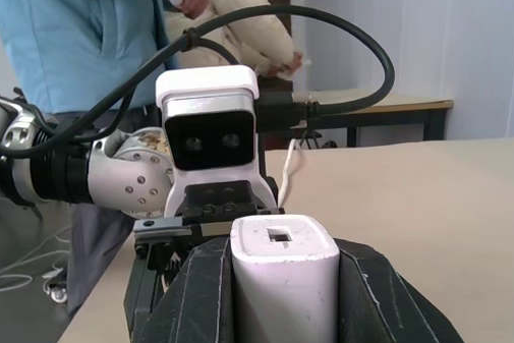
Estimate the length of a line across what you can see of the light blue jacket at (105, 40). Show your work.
Actual size: about 34.6 cm
Endpoints: (2, 40), (166, 40)
Size in the image = 166 - 2 = 164 px
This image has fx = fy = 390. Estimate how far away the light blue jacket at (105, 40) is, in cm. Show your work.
Distance from the camera = focal length * actual size / size in the image = 390 * 34.6 / 164 = 82.3 cm
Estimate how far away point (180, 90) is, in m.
0.164
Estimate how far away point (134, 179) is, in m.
0.265
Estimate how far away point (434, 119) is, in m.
1.113
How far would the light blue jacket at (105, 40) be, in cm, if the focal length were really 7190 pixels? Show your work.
Distance from the camera = focal length * actual size / size in the image = 7190 * 34.6 / 164 = 1516.9 cm
